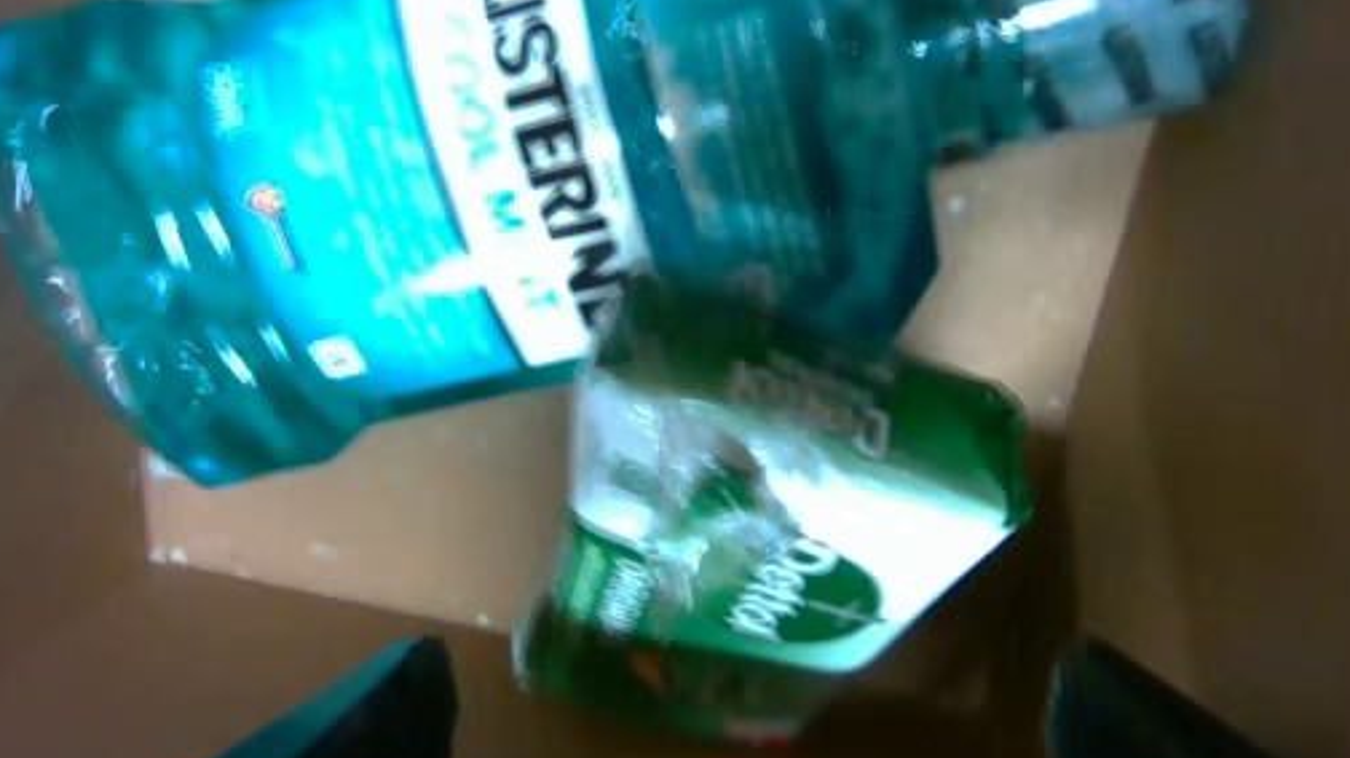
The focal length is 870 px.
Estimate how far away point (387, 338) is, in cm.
12.3
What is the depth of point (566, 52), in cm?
10.8
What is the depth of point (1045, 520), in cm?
16.1
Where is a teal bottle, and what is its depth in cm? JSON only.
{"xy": [344, 172], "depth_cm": 11.5}
